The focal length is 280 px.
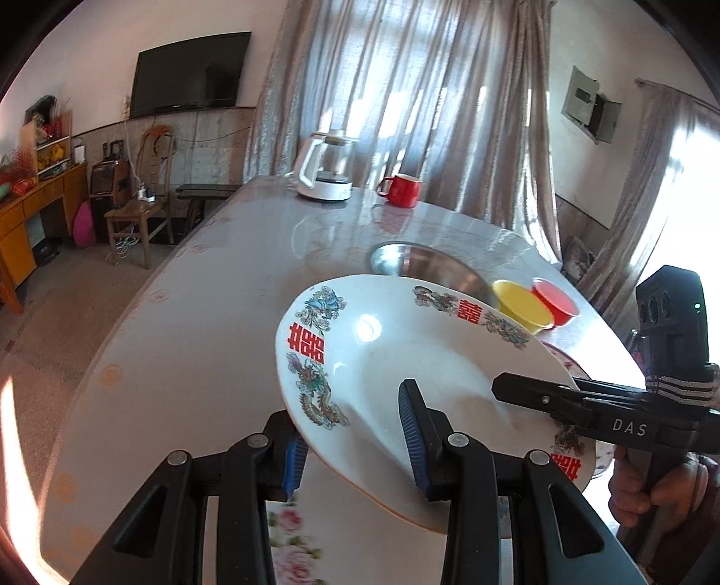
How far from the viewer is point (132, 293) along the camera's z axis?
1.29 metres

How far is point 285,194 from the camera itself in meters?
0.62

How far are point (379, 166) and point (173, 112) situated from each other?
5.333 feet

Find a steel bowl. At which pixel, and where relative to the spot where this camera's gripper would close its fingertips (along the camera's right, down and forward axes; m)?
(432, 266), offset (0.104, -0.101, 0.242)

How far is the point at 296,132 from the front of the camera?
1.54 meters

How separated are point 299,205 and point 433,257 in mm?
347

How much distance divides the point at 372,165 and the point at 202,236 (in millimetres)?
1565

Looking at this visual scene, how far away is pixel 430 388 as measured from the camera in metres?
0.17

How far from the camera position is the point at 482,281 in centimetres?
35.0

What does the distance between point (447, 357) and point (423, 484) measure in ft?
0.42

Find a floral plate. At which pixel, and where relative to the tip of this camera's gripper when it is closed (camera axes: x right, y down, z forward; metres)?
(288, 540), offset (-0.042, 0.105, -0.007)

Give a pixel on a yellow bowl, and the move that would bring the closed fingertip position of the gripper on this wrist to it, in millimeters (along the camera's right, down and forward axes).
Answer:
[522, 304], offset (272, -51, 269)

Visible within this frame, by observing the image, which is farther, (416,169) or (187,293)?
(416,169)

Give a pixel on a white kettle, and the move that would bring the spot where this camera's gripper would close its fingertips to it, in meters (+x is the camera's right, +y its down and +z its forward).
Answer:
[324,169], offset (-0.078, -0.376, 0.458)

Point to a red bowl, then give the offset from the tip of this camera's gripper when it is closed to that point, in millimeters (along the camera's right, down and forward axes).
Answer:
(556, 306), offset (322, -47, 236)

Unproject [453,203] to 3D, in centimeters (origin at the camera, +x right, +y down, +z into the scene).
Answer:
(67.1, -77.7, 175.9)

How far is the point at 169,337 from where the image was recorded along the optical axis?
0.747ft

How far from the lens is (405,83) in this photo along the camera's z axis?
1.30 meters

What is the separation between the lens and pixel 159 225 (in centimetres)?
167.3

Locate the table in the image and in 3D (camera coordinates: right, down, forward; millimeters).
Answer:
(189, 315), at (-179, 2, 256)

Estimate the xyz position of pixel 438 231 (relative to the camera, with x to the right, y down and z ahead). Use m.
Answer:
(0.195, -0.200, 0.635)

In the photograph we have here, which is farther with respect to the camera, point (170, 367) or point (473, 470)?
point (170, 367)

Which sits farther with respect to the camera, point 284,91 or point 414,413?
point 284,91
